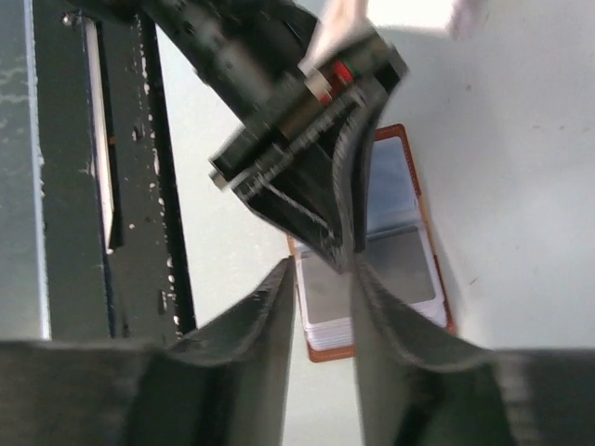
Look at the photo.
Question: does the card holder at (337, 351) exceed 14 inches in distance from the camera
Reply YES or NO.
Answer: NO

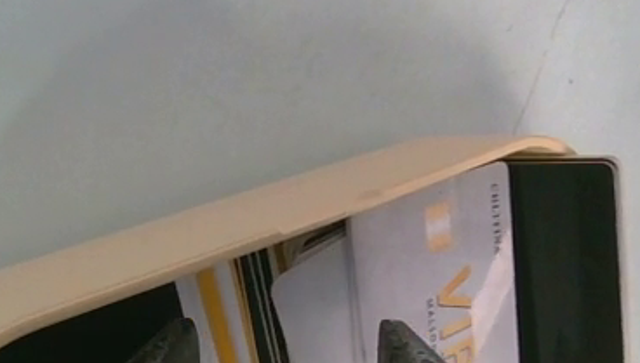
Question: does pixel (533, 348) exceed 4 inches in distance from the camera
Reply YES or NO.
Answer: YES

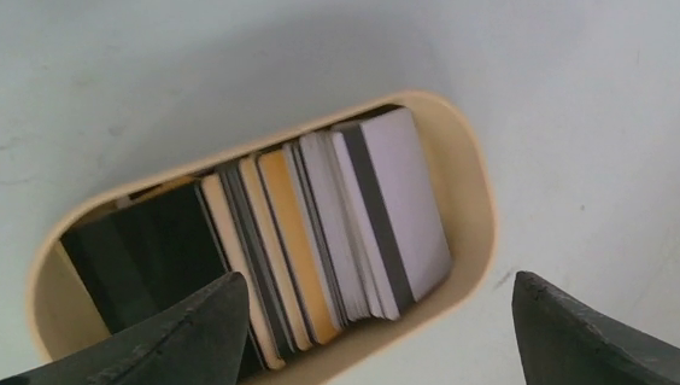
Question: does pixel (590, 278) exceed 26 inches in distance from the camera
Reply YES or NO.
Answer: NO

